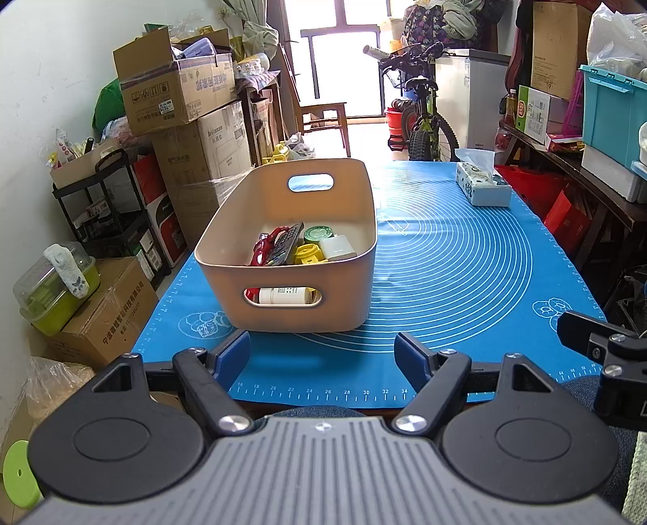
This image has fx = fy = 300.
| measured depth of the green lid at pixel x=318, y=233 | 0.492m |
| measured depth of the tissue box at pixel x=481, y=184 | 0.533m |
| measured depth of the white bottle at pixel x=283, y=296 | 0.365m |
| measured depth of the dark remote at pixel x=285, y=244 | 0.433m |
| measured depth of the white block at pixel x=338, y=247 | 0.438m |
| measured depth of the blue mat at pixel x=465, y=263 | 0.429m |
